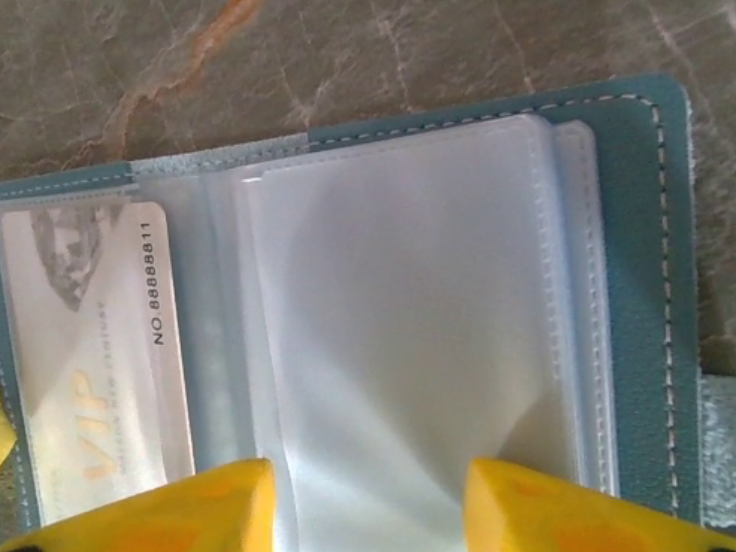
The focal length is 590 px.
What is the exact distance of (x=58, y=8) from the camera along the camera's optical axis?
0.440 ft

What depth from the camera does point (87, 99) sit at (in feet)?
0.44

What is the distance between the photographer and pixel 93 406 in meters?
0.13

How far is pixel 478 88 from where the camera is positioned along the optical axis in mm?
91

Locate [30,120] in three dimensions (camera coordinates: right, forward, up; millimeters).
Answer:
(-84, 144, 39)

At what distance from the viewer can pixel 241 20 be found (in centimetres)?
11.1

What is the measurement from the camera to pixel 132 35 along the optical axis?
0.12 m

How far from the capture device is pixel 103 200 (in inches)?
4.78

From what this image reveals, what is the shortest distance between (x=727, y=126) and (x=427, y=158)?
0.134ft

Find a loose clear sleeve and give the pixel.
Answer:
(396,363)

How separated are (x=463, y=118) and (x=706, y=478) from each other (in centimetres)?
6.4

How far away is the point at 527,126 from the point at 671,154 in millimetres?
20

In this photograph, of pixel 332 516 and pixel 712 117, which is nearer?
pixel 712 117

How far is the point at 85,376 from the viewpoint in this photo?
13.2cm

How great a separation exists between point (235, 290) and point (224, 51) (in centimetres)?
4.7

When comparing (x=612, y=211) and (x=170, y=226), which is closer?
(x=612, y=211)

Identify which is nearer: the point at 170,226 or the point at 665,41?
the point at 665,41

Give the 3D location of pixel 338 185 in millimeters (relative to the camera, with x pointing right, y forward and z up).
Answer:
(-5, 96, 15)
